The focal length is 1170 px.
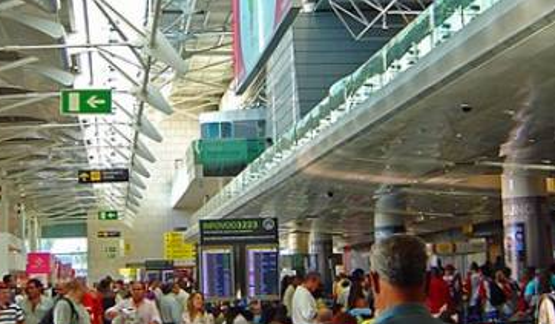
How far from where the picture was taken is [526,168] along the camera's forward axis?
30062 mm

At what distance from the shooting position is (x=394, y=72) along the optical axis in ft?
68.7

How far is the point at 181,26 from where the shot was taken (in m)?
63.8

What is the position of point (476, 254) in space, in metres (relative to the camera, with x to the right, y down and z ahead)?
(8.63, 4.00, 50.57)

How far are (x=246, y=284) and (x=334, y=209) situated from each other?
1051 inches

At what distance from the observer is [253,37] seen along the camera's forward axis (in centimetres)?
5453

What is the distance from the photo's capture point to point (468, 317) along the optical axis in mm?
19270

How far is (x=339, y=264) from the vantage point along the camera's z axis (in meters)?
67.1

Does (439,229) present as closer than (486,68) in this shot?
No

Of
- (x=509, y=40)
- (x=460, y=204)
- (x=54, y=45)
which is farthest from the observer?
(x=460, y=204)

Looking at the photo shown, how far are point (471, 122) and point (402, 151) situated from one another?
5.08 m

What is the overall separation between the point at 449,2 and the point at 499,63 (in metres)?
1.64

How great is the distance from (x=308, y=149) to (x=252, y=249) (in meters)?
9.82

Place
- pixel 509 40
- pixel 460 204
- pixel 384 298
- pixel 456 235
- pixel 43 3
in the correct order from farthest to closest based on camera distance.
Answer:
pixel 456 235, pixel 460 204, pixel 43 3, pixel 509 40, pixel 384 298

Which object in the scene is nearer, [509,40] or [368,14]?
[509,40]

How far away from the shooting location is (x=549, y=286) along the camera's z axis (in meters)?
15.5

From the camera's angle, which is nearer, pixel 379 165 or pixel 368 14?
pixel 379 165

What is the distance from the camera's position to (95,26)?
1115 inches

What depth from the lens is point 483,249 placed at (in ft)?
164

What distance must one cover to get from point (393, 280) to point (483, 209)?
41585 millimetres

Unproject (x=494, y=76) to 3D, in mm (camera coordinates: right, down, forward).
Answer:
(3203, -1268, 17181)

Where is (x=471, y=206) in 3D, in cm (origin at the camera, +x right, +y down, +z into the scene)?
(718, 165, 4307)

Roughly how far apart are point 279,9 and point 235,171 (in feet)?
55.1
